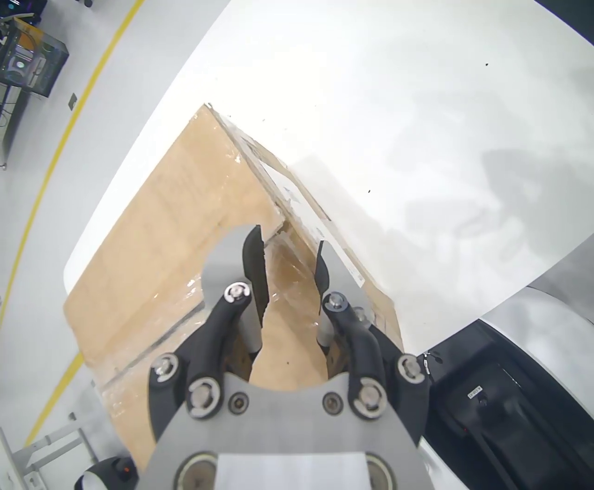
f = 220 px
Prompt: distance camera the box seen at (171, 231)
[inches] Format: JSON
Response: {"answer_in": 7.0}

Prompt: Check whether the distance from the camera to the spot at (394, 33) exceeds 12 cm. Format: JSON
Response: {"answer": true}

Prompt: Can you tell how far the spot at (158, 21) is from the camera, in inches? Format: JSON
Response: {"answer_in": 50.2}

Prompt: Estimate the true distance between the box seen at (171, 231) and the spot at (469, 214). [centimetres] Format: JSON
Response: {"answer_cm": 30.8}

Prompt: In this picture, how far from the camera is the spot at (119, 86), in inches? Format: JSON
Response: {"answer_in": 55.7}

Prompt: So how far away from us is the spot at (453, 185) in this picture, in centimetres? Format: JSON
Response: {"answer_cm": 24.8}

